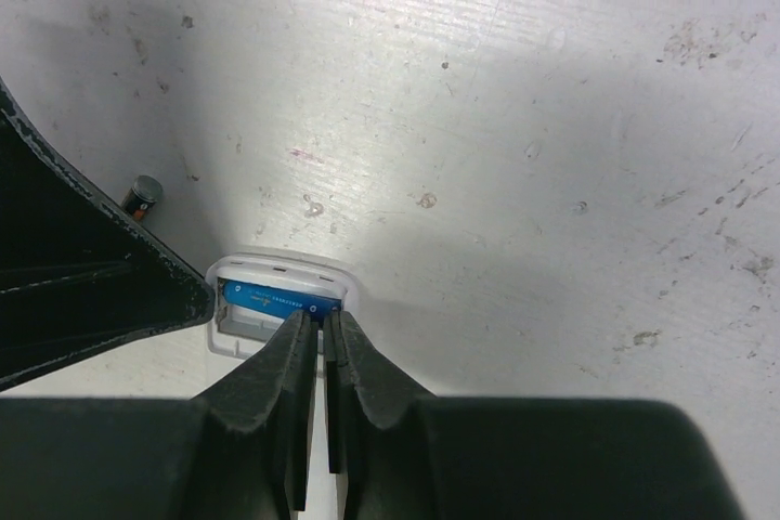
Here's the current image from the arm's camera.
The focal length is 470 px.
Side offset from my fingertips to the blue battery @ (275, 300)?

left 15 millimeters

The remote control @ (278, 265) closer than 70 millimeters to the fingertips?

yes

